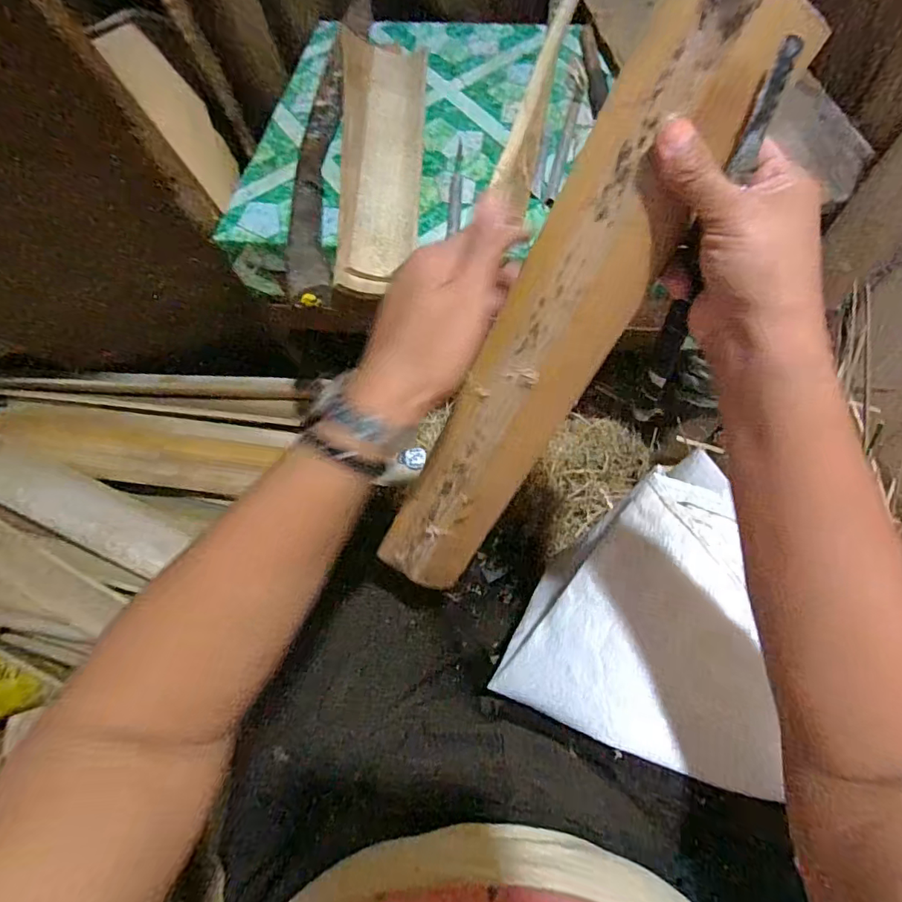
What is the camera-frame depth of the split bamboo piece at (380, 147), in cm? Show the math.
Edges: (384, 46), (377, 297)
Actual span parallel to the image plane ≈ 26.5 cm
Span in pixels = √((384 − 377)² + (297 − 46)²) = 251 px
Focal length ≈ 500 px
Depth = focal length × actual span ÷ span in pixels = 500 × 26.5 ÷ 251 = 52.8 cm
